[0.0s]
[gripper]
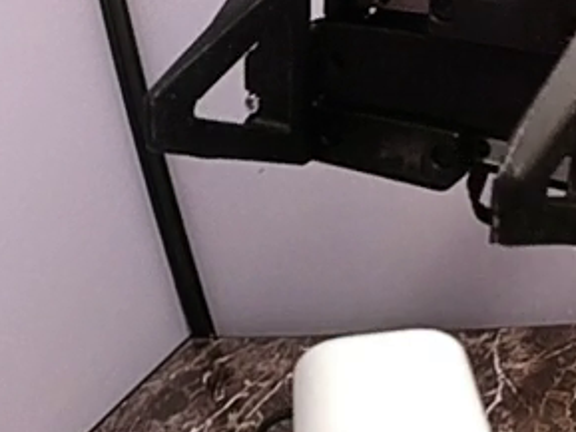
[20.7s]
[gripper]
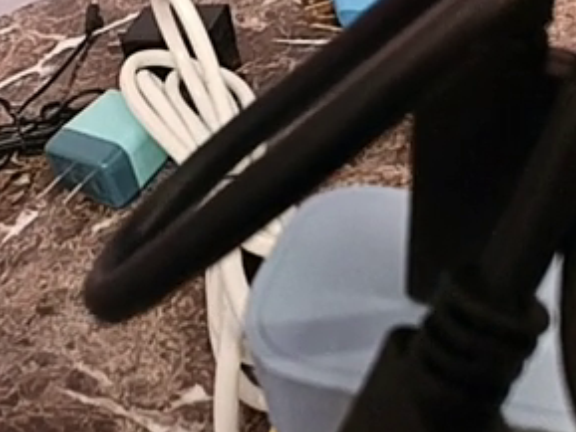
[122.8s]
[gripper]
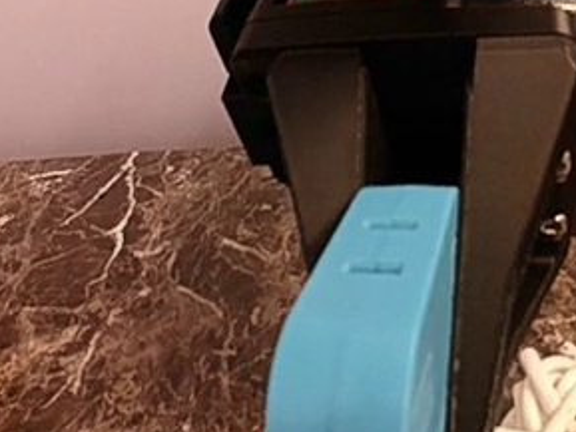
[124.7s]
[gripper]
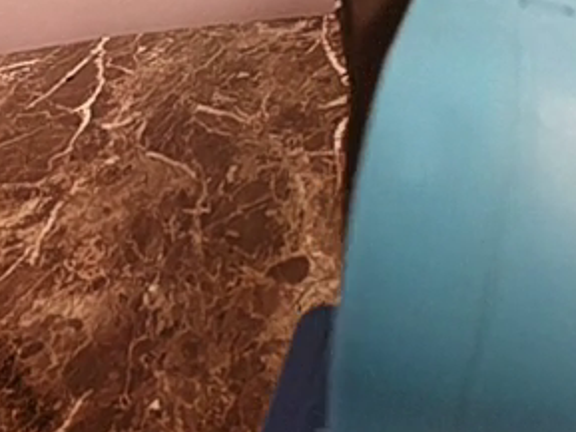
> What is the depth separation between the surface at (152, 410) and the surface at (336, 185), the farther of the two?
9.4 centimeters farther.
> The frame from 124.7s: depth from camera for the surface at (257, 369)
The depth is 23.2 centimeters.
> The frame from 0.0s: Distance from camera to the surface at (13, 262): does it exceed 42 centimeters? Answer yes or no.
yes
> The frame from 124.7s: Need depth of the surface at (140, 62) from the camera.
Looks like 46.8 centimeters.
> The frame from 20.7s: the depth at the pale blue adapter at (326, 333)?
Maybe 6.3 centimeters.
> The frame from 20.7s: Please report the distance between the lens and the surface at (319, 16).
It's roughly 36.7 centimeters from the lens.
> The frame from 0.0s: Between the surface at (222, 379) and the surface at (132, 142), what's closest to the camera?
The surface at (222, 379) is nearer.
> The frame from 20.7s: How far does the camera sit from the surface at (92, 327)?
Depth: 24.1 centimeters.
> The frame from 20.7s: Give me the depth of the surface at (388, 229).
Maybe 7.2 centimeters.
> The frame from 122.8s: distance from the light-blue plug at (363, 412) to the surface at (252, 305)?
About 30.5 centimeters apart.
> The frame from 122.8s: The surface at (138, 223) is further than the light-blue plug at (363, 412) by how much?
Around 39.0 centimeters, I think.
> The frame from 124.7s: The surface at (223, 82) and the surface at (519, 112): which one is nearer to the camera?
The surface at (519, 112) is closest.
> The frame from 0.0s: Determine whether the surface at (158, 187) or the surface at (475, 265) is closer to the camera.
Closer: the surface at (475, 265)
